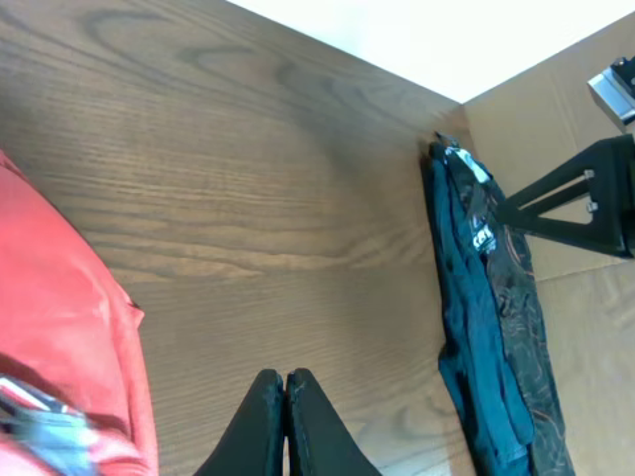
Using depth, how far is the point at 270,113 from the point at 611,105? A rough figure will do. 35 cm
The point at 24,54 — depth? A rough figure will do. 34 cm
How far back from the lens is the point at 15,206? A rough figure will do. 27 cm
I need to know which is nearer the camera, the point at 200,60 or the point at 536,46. the point at 200,60
